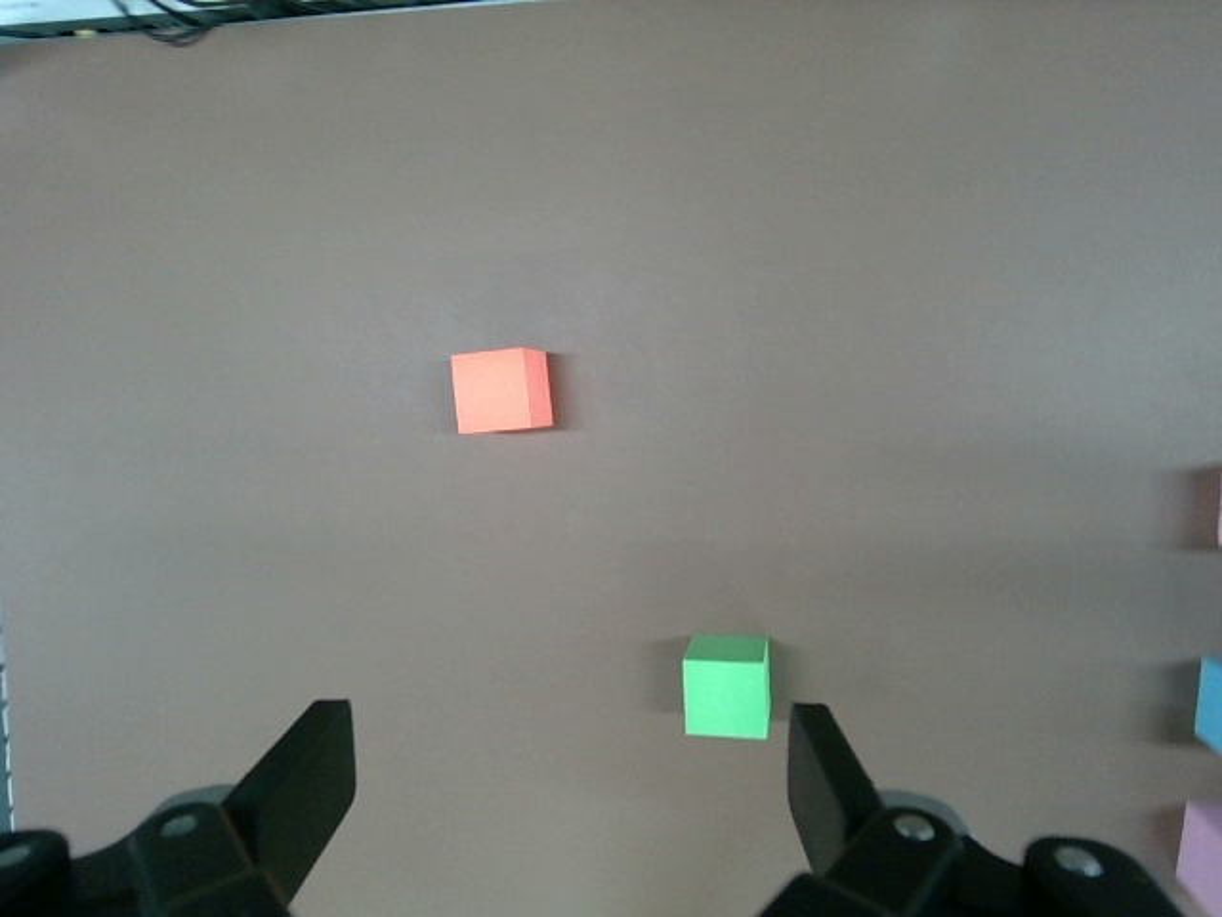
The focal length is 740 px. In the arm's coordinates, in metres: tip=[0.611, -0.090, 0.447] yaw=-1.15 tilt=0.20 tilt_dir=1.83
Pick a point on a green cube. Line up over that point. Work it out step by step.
Green cube: at (728, 684)
Spot straight below the gripper: (715, 510)
Offset right in the image: about 0.012 m
Offset up in the image: about -0.126 m
Image right, in the arm's axes = (cos(yaw), sin(yaw)) = (cos(-1.15), sin(-1.15)) = (0.408, -0.913)
Image up, in the arm's axes = (-sin(yaw), cos(yaw)) = (0.913, 0.408)
Move = offset right * image right + offset up * image up = 0.012 * (0.408, -0.913) + (-0.126) * (0.913, 0.408) = (-0.110, -0.062) m
Goal = tip + move = (0.611, -0.090) + (-0.110, -0.062) = (0.501, -0.152) m
Length of the move = sqrt((-0.110)^2 + (-0.062)^2) = 0.126 m
Lined up before moving (within 0.02 m)? 0.126 >= 0.02, so no
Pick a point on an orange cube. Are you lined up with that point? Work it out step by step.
Orange cube: at (503, 390)
Spot straight below the gripper: (715, 510)
Offset right in the image: about -0.157 m
Offset up in the image: about 0.100 m
Image right, in the arm's axes = (cos(yaw), sin(yaw)) = (cos(-1.15), sin(-1.15)) = (0.408, -0.913)
Image up, in the arm's axes = (-sin(yaw), cos(yaw)) = (0.913, 0.408)
Move = offset right * image right + offset up * image up = -0.157 * (0.408, -0.913) + 0.100 * (0.913, 0.408) = (0.027, 0.184) m
Goal = tip + move = (0.611, -0.090) + (0.027, 0.184) = (0.638, 0.094) m
Length of the move = sqrt(0.027^2 + 0.184^2) = 0.186 m
Lined up (within 0.02 m)? 0.186 >= 0.02, so no
